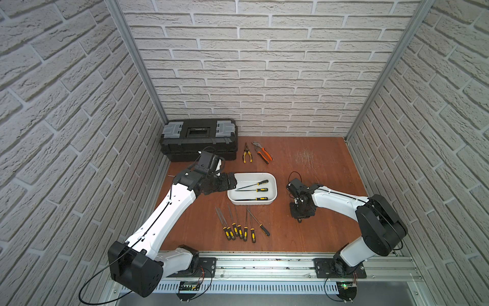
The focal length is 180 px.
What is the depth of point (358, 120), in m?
1.128
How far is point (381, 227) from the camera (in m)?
0.458
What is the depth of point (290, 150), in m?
1.162
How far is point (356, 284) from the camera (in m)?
0.712
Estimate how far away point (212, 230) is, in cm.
85.5
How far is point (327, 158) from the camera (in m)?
1.124
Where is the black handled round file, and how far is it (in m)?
(266, 232), 0.840 m
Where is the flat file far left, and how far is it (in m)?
(226, 229), 0.849 m
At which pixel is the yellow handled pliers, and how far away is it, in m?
(246, 150), 1.144 m
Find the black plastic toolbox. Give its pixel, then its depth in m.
(219, 136), 1.001 m
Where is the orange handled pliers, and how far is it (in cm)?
(259, 149), 116.0 cm
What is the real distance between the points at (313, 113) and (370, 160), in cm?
42.4
